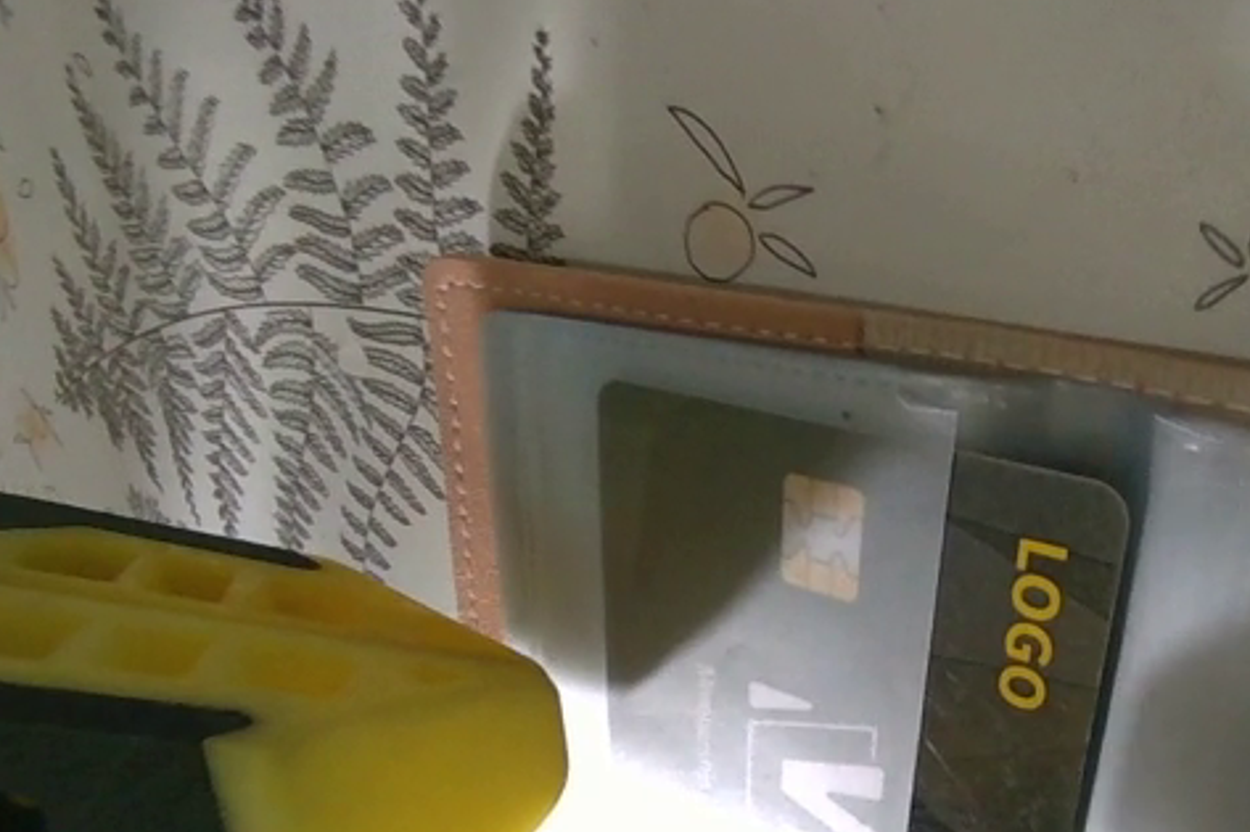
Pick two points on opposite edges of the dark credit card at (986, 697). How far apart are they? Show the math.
Real size ~ 1.5 cm
Opposite edges: (926, 687), (1093, 715)
Size in the image = sqrt((1093 - 926)**2 + (715 - 687)**2) = 169 px
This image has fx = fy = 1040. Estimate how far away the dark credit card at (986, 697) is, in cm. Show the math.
Distance from the camera = focal length * real size / size in the image = 1040 * 1.5 / 169 = 9.2 cm
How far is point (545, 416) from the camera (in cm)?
12.4
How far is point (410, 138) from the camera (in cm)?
12.5
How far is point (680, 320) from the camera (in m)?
0.11
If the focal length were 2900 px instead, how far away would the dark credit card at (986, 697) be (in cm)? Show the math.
Distance from the camera = focal length * real size / size in the image = 2900 * 1.5 / 169 = 25.7 cm
